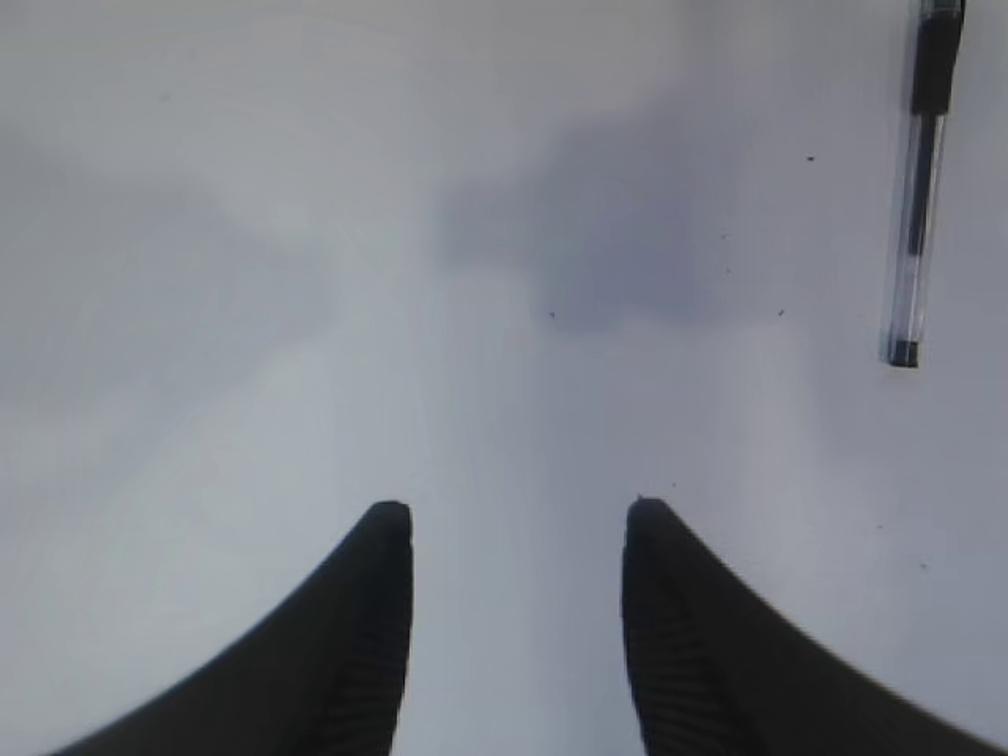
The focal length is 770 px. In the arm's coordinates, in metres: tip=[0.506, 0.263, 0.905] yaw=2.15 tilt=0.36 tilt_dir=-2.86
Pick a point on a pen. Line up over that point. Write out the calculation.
Pen: at (939, 30)
Spot straight below the gripper: (468, 442)
Gap right in the image ≈ 0.152 m
Gap up in the image ≈ 0.135 m
Image right, in the arm's axes = (cos(yaw), sin(yaw)) = (cos(2.15), sin(2.15)) = (-0.547, 0.837)
Image up, in the arm's axes = (-sin(yaw), cos(yaw)) = (-0.837, -0.547)
Move = gap right * image right + gap up * image up = 0.152 * (-0.547, 0.837) + 0.135 * (-0.837, -0.547) = (-0.196, 0.053) m
Goal = tip + move = (0.506, 0.263) + (-0.196, 0.053) = (0.310, 0.316) m
Length of the move = sqrt((-0.196)^2 + 0.053^2) = 0.203 m
Lined up already (within 0.02 m)? 0.203 >= 0.02, so no
